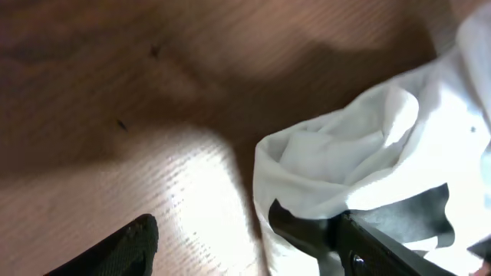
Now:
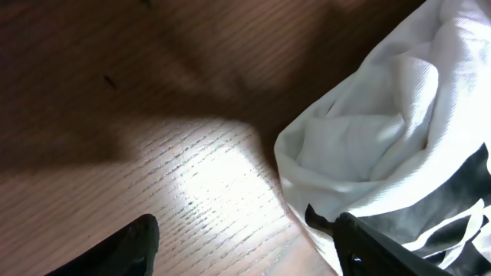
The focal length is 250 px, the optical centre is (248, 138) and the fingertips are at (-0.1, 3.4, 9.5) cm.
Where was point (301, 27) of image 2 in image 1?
[292, 53]
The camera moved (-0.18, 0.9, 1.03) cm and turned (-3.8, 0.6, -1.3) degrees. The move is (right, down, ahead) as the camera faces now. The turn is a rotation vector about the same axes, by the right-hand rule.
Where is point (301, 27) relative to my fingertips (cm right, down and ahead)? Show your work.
In image 1: (292, 53)
Lens distortion: small
With the camera's turn undone = (292, 53) rotated by (3.8, -0.6, 1.3) degrees = (293, 35)
Disparity in x = 293 − 301 = -8 px, too small to triangulate
Estimated depth ≈ 13.1 cm
Right of the camera = (x − centre x) × depth ÷ focal length = (301 − 248) × 13.1 ÷ 250 = 2.8 cm
Down from the camera = (y − centre y) × depth ÷ focal length = (27 − 138) × 13.1 ÷ 250 = -5.8 cm
From the fingertips = (right, down, depth) − fingertips = (2.8, -5.8, 13.1) − (-0.1, 3.4, 9.5) = (2.9, -9.2, 3.6) cm
If I closed now, would that point be between the fingertips? no
